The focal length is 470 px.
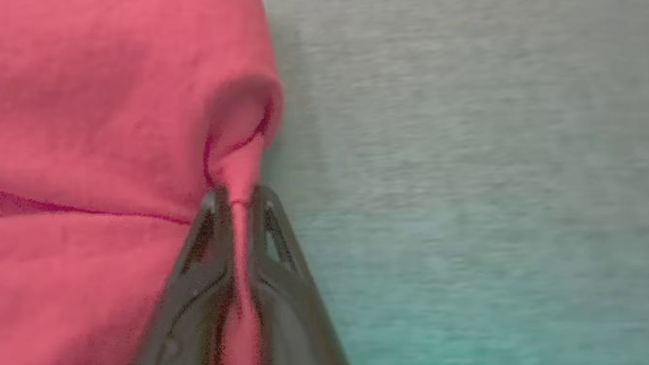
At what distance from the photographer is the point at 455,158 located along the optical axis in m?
0.120

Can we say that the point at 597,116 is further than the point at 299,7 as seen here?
No

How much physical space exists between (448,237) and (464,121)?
3.2 cm

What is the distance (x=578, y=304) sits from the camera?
4.09 inches

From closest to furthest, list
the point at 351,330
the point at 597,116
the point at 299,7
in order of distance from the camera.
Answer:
the point at 351,330 → the point at 597,116 → the point at 299,7

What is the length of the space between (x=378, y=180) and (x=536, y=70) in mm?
55

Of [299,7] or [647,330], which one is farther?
[299,7]

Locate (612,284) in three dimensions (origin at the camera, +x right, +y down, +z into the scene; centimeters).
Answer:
(5.7, 2.0, 10.6)

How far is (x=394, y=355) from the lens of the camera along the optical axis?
0.098m

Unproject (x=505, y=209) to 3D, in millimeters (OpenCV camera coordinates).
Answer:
(39, 6, 114)

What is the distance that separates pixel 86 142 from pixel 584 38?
0.439 ft

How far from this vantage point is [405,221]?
111 millimetres

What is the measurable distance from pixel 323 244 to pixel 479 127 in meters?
0.050

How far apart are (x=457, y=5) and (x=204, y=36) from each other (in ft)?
0.267

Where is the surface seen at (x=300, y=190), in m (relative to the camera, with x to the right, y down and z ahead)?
(-0.006, 0.002, 0.115)

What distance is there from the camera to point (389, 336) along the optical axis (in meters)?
0.099

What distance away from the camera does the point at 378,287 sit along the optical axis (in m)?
0.104

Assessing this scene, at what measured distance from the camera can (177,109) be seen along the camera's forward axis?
103 mm

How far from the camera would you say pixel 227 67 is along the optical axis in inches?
4.07

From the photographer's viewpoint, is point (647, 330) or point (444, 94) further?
point (444, 94)

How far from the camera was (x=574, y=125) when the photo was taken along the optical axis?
126mm

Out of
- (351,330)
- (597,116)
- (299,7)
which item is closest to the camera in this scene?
(351,330)

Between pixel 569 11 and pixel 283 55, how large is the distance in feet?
0.272
